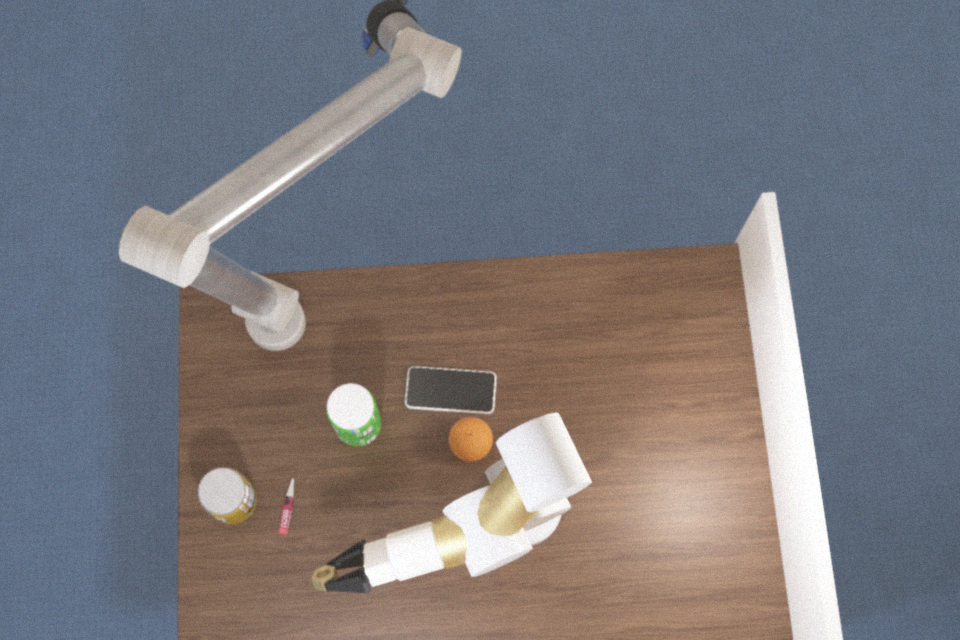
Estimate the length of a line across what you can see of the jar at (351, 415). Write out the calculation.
Real span ≈ 7.3 cm
Endpoints: (332, 425), (375, 404)
Span in pixels = √((375 − 332)² + (425 − 404)²) = 48 px
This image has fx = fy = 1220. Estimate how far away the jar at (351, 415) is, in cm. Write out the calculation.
Depth = focal length × real span / span in pixels = 1220 × 7.3 / 48 = 185.5 cm
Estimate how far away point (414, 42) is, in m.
1.68
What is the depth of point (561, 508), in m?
1.74
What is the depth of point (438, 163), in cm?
302.1
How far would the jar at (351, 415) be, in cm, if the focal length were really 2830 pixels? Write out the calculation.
Depth = focal length × real span / span in pixels = 2830 × 7.3 / 48 = 430.4 cm
